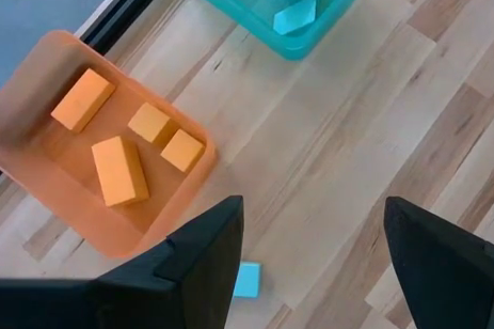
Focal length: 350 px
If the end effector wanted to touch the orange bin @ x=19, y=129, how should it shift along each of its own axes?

27.2 cm left, 3.6 cm down, 22.4 cm forward.

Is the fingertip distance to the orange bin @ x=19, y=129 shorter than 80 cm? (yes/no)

Yes.

